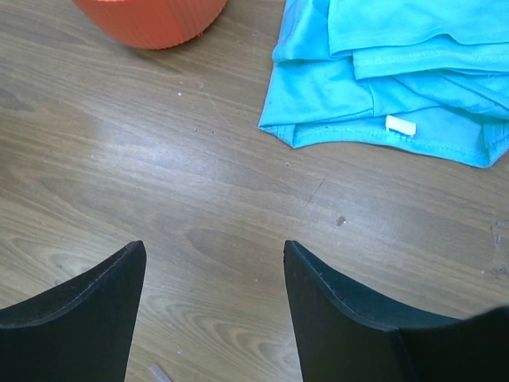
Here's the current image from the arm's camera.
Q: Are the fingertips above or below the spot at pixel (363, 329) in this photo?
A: above
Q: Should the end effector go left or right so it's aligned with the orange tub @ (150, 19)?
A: left
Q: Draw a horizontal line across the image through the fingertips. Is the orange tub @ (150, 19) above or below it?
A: above
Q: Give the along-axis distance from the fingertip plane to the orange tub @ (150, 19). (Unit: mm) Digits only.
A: 197
